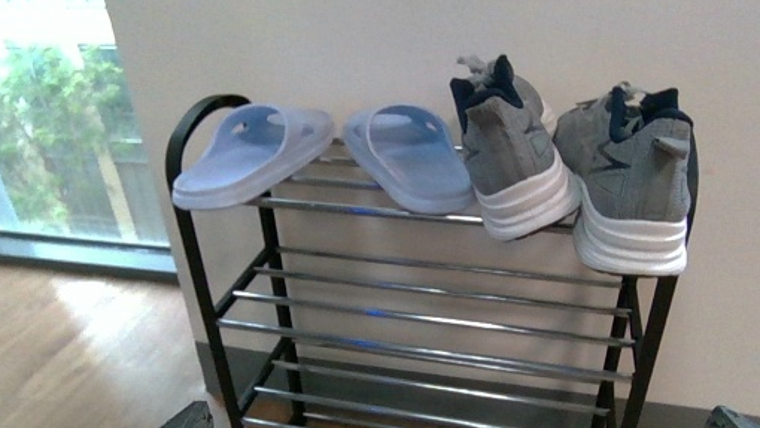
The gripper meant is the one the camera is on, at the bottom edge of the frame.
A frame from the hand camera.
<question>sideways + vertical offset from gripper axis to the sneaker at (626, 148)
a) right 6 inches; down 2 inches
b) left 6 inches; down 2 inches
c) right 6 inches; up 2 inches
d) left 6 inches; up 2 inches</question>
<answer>a)</answer>
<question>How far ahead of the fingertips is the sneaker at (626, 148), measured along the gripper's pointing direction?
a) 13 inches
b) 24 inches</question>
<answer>a)</answer>
